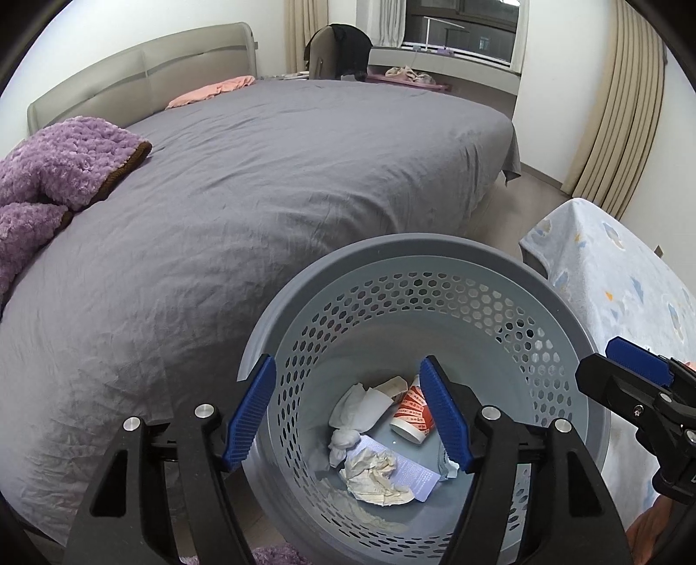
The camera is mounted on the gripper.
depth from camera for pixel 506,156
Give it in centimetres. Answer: 93.2 cm.
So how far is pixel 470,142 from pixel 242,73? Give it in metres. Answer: ~2.072 m
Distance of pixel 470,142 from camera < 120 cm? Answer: yes
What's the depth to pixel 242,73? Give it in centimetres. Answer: Its depth is about 149.4 cm.
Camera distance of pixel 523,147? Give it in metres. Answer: Somewhere near 1.466 m.
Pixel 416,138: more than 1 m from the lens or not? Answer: no
